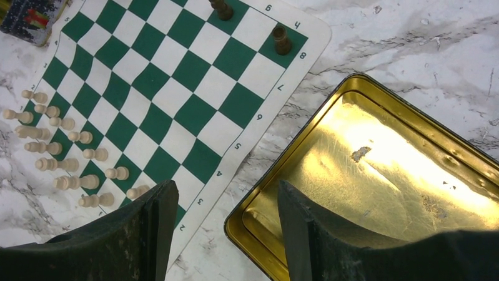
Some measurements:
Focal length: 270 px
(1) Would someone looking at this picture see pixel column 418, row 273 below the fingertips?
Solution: yes
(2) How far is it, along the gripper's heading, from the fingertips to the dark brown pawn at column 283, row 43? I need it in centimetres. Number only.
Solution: 16.1
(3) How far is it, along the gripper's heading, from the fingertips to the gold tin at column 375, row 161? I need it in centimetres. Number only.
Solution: 6.6
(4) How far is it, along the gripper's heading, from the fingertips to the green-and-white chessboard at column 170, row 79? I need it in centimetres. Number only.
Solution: 18.5
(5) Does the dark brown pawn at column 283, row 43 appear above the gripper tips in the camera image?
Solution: yes
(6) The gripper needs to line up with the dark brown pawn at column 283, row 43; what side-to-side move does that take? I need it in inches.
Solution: right 2.0
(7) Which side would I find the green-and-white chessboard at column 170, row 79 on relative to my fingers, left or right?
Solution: left
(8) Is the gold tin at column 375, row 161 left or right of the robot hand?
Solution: right
